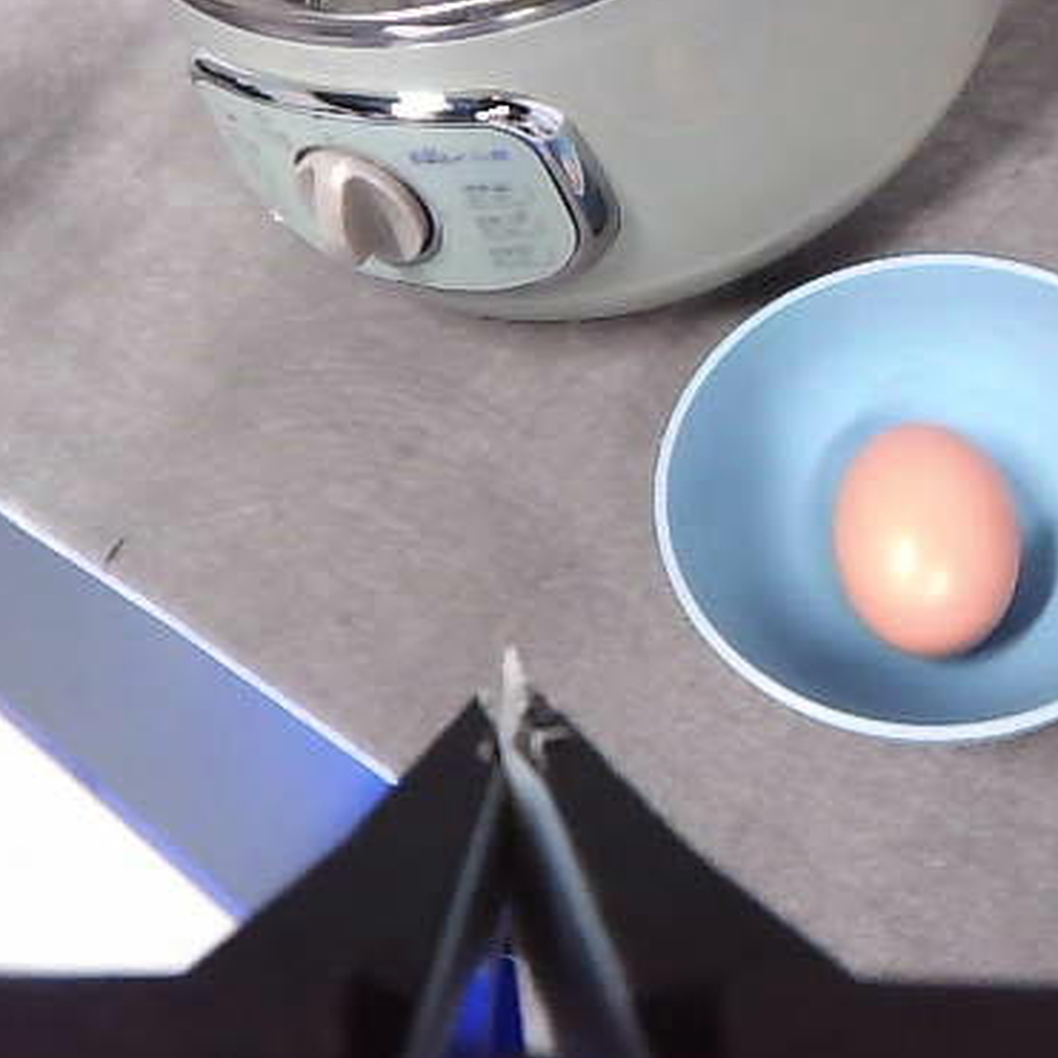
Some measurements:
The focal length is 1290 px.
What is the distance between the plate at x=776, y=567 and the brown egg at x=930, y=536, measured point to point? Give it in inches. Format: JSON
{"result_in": 1.7}
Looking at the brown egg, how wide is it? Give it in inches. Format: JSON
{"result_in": 1.7}
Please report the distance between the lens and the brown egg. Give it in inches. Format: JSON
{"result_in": 11.9}
